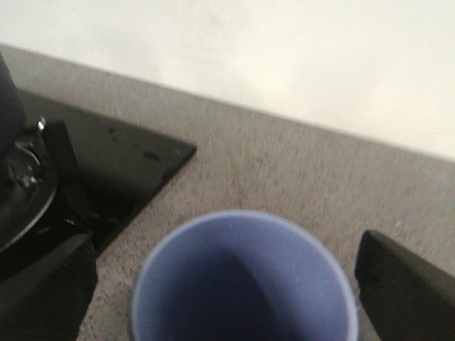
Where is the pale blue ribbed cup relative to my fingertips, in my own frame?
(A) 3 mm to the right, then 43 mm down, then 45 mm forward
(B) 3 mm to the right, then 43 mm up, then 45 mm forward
(A)
